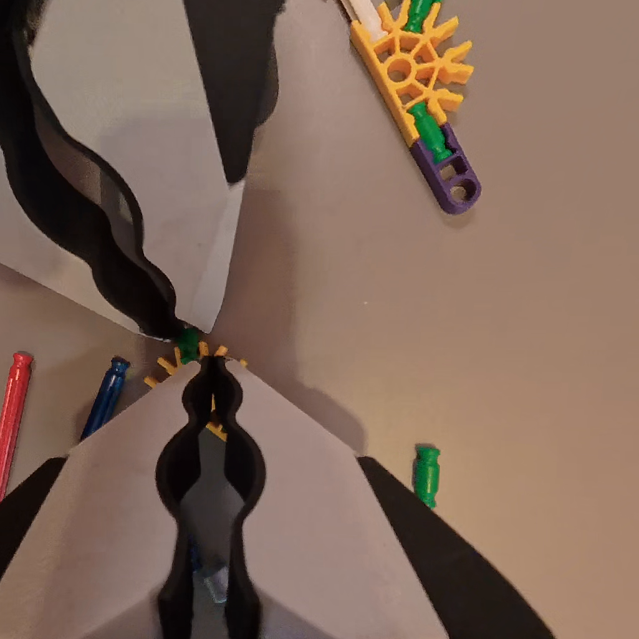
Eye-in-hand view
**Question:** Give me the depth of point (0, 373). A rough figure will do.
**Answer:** 15 centimeters or so.

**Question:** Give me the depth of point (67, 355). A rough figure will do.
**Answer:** 16 centimeters or so.

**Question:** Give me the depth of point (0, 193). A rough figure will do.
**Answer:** 9 centimeters or so.

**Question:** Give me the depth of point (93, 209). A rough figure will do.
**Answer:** 12 centimeters or so.

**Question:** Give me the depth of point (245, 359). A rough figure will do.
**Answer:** 16 centimeters or so.

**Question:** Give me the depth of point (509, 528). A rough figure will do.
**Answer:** 15 centimeters or so.

